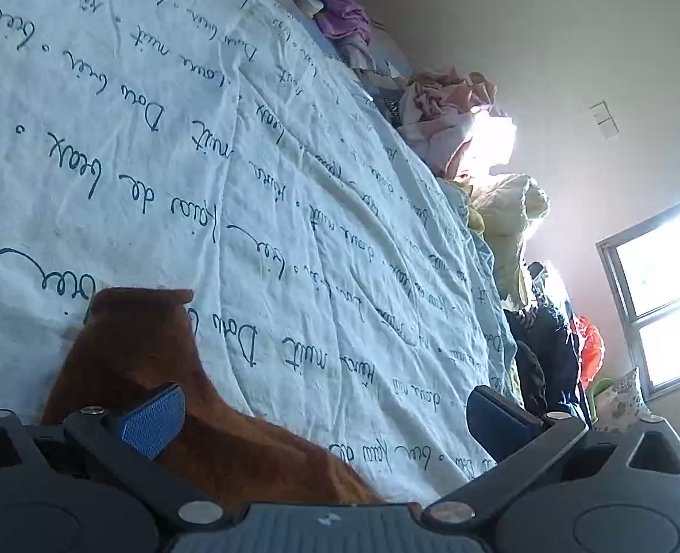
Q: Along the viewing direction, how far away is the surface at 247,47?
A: 33.9 cm
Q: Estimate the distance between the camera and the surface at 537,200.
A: 87.9 cm
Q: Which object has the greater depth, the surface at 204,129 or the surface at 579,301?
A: the surface at 579,301
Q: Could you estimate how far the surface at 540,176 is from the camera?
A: 195.5 cm
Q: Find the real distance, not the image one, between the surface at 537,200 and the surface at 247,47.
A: 75.3 cm
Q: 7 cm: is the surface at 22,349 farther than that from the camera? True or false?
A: true
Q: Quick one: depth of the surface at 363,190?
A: 43.8 cm
